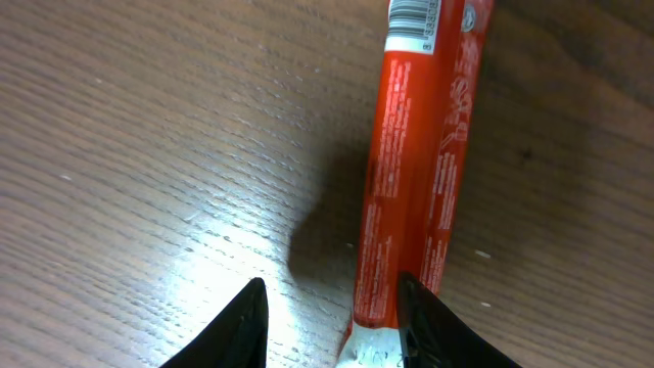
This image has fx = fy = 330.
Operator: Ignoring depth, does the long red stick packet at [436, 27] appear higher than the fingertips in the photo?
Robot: Yes.
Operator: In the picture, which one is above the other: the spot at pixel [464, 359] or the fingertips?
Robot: The fingertips appear above the spot at pixel [464, 359] in the picture.
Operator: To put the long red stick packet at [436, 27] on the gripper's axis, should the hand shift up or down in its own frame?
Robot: You'd move up.
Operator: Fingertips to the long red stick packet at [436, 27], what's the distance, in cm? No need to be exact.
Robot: The gap is 8 centimetres.
